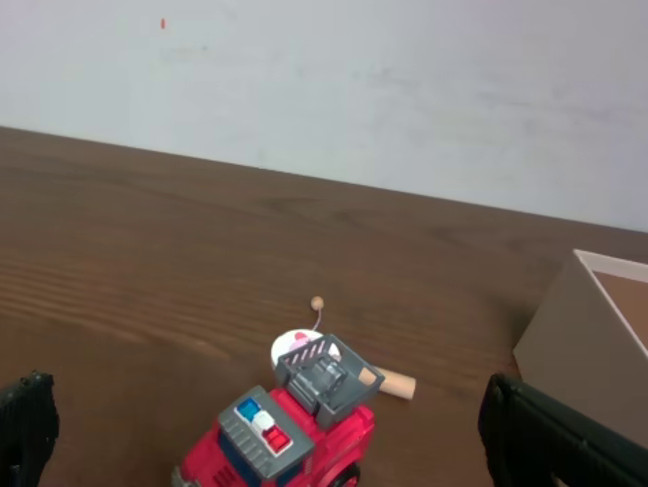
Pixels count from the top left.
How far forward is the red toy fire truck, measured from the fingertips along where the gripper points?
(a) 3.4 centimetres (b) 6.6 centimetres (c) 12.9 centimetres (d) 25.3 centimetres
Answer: (b)
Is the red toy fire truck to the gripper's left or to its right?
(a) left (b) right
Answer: (b)
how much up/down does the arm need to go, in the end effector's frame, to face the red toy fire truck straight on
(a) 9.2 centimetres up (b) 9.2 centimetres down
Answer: (b)
